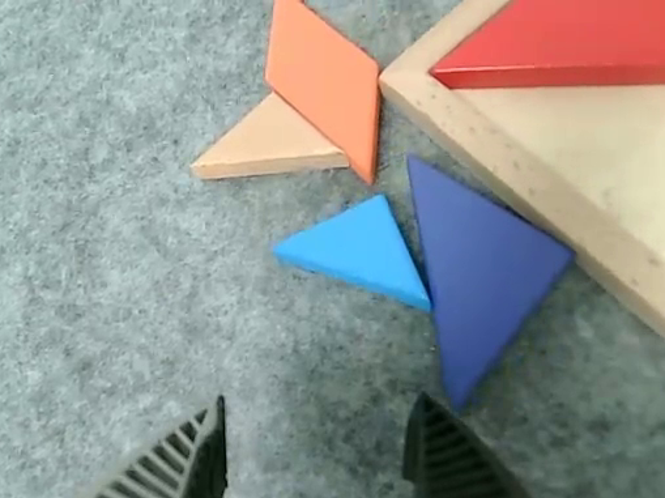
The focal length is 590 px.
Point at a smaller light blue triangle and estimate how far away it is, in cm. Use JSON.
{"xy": [357, 247], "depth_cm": 14.5}
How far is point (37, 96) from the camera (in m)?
0.197
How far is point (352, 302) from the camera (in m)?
0.148
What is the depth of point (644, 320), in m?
0.128
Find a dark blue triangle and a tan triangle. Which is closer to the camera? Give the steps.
Dark blue triangle: at (494, 267), depth ≈ 13.4 cm
Tan triangle: at (273, 140), depth ≈ 16.1 cm
Comparison: 13.4 < 16.1
Closer: dark blue triangle
